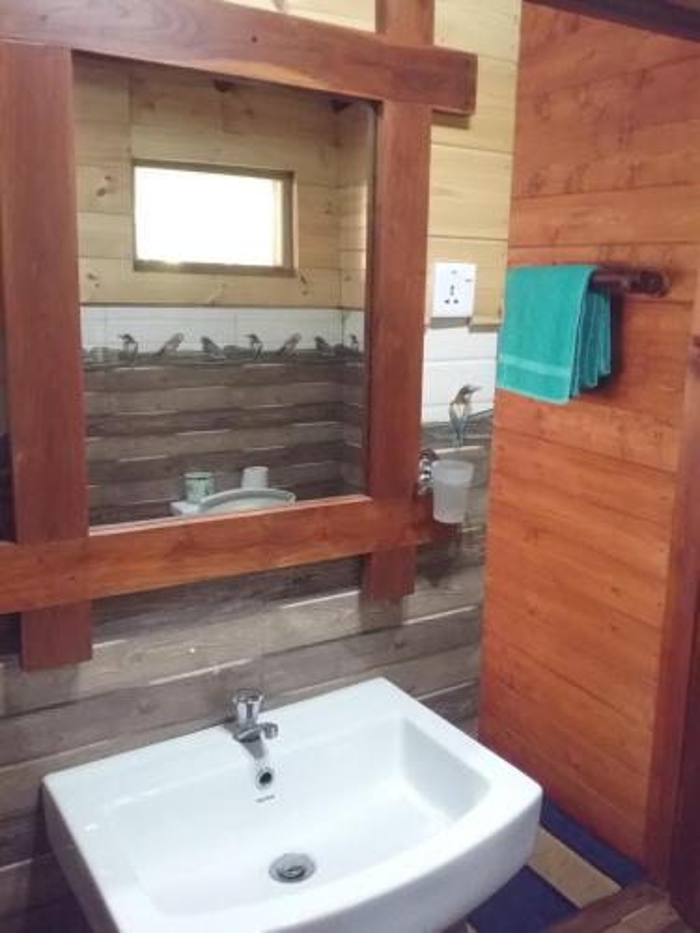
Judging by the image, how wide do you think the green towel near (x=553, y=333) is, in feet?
Approx. 0.8 ft.
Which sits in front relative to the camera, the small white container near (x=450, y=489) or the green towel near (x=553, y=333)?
The small white container.
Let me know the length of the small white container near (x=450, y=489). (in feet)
Approx. 0.3 ft.
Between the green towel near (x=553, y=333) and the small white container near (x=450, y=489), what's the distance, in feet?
Approx. 1.8 ft.
